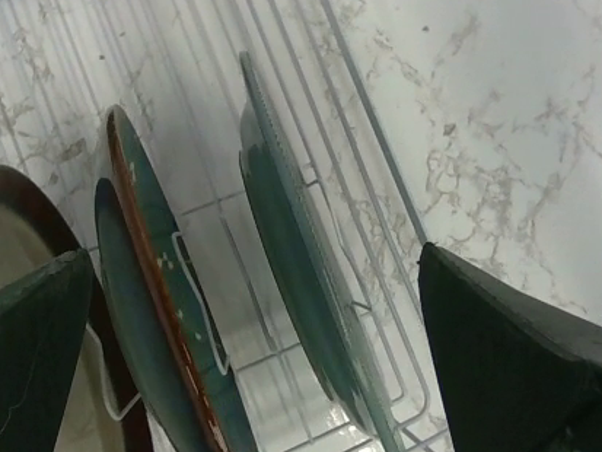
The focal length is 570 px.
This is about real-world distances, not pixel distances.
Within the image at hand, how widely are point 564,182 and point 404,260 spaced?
5.96 inches

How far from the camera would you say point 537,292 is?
456mm

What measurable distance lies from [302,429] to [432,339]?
0.29 meters

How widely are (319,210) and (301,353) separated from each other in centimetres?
10.2

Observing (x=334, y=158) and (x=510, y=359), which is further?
(x=334, y=158)

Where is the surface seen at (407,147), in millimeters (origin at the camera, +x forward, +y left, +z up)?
(439, -80, 60)

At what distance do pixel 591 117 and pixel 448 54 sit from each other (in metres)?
0.13

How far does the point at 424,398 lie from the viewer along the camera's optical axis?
0.43 meters

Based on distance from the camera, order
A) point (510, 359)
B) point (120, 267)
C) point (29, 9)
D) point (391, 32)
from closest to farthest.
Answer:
point (510, 359)
point (120, 267)
point (29, 9)
point (391, 32)

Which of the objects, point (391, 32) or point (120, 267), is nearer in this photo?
point (120, 267)

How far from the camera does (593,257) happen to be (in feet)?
1.54

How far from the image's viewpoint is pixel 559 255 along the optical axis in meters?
0.46

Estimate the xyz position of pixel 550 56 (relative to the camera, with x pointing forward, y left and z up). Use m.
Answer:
(0.475, -0.204, 0.140)

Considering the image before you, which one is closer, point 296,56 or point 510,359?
point 510,359

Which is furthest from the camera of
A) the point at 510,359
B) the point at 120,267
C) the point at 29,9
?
the point at 29,9

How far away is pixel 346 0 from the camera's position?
0.43 m

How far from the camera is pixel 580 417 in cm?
7.5

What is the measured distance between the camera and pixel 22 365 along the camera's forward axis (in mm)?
107

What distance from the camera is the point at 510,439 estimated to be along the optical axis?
0.10 meters

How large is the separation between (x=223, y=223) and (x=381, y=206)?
118mm

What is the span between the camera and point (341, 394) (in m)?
0.21

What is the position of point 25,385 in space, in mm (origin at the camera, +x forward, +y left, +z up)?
(108, 53, -31)

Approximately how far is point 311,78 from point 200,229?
0.460 feet
